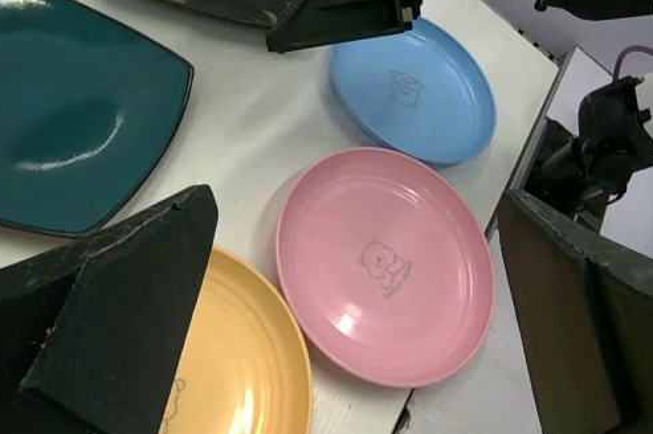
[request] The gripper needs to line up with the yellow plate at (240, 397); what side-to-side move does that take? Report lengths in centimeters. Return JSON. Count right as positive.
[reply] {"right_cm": -8.1}
